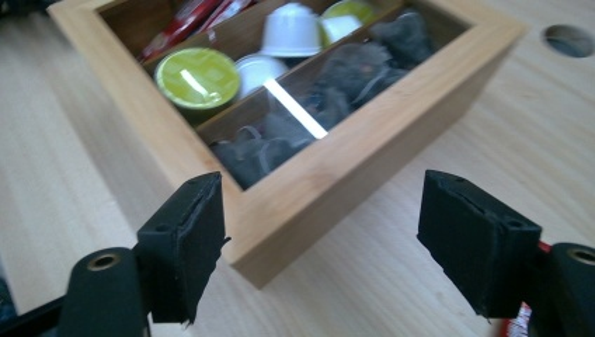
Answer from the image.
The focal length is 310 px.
(1) Which is the more faraway one, the spot at (396, 75) or the spot at (498, 294)? Tell me briefly.
Solution: The farther one is the spot at (396, 75).
(2) Which is the more faraway one, the spot at (132, 201) or the spot at (413, 282)? Tell me briefly.
Solution: The farther one is the spot at (132, 201).
(3) Which is the more faraway one, the spot at (122, 80) or the spot at (310, 24)? Tell me briefly.
Solution: The farther one is the spot at (310, 24).
(4) Please determine how far apart the spot at (396, 75) and the spot at (310, 24) are. [cm] Tell me briefly.
Solution: Roughly 7.4 centimetres in a straight line.
(5) Work out how far the spot at (132, 201) is from the spot at (498, 294). [cm] Tell me briefly.
Solution: 24.0 centimetres or so.
(6) distance from camera to the spot at (155, 195) in cm? Tell me briefly.
Solution: It's roughly 23.7 centimetres from the lens.
(7) What is the direct line distance between the spot at (413, 282) and the spot at (155, 195) in cm? Tell me briefly.
Solution: Around 19.9 centimetres, point to point.
